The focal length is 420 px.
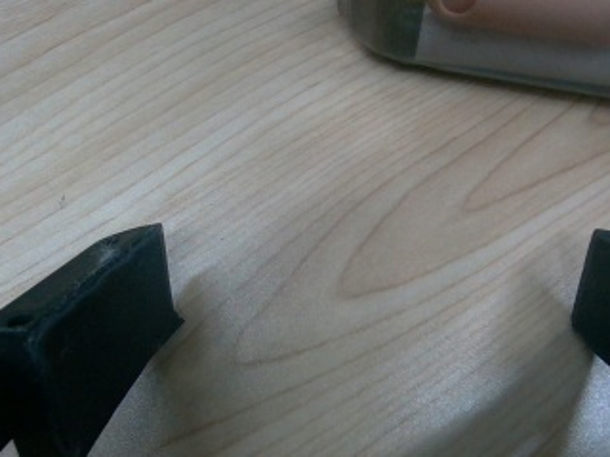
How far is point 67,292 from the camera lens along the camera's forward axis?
6.3 cm

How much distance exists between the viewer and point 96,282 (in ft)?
0.217

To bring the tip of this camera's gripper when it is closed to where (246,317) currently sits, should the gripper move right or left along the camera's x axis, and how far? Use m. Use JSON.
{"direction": "left", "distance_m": 0.031}

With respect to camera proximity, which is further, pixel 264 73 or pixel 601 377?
pixel 264 73

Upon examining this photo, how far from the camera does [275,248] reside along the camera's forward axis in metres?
0.106

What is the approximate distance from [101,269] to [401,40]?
3.91 inches

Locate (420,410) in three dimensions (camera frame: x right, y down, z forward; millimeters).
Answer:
(25, 40, 89)

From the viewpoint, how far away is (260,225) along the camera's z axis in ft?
0.358

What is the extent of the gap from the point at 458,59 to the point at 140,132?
9.5cm

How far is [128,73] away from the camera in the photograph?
0.438ft

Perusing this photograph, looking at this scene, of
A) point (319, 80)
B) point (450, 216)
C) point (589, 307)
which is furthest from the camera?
point (319, 80)

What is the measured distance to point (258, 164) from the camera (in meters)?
0.117

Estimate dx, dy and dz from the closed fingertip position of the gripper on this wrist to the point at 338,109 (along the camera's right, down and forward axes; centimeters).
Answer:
(-0.8, -4.3, 1.0)

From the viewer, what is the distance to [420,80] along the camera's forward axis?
0.412 ft

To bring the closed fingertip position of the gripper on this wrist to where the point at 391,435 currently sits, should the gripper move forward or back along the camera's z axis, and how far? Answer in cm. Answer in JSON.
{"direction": "back", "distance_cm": 2.5}

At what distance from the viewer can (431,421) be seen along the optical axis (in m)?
0.088

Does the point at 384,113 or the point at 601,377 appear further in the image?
the point at 384,113

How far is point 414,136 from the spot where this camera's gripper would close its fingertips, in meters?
0.037

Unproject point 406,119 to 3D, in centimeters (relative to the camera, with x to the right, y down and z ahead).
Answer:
(3.0, -3.2, 12.0)

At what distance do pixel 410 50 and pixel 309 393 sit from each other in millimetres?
98

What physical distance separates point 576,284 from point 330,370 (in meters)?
0.064

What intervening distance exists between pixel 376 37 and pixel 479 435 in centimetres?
11.0

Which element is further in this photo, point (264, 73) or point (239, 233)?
point (264, 73)

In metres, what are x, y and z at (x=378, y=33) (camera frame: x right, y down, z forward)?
(0.022, -0.058, 0.122)

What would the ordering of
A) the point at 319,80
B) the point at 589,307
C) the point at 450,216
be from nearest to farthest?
the point at 589,307
the point at 450,216
the point at 319,80

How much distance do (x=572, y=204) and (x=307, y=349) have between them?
0.080 m

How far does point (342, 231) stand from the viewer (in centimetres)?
10.7
